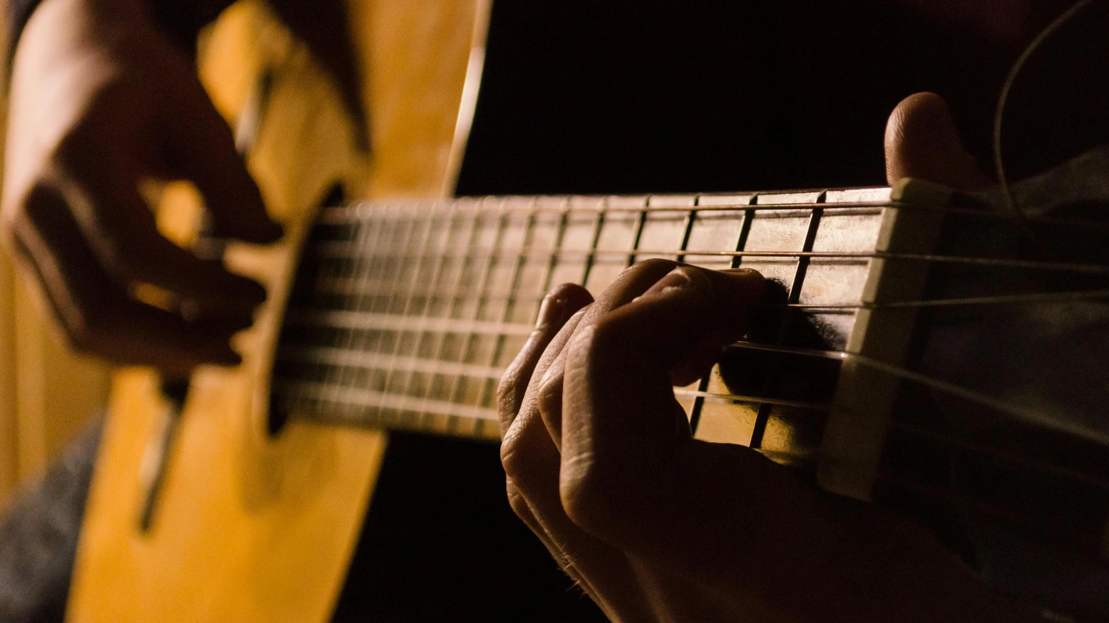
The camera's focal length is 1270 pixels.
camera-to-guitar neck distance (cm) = 42
